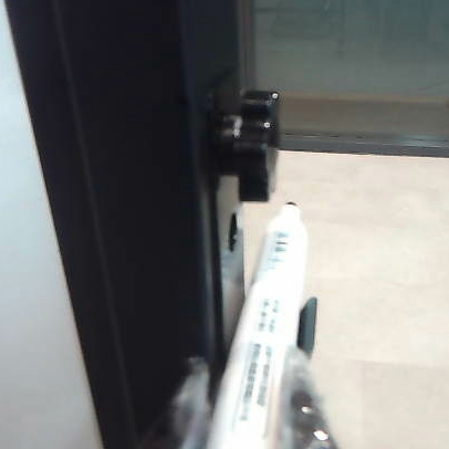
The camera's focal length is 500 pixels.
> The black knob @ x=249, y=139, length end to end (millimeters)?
I make the black knob @ x=249, y=139 about 22 millimeters.
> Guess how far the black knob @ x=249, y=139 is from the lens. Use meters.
It's 0.094 meters away.
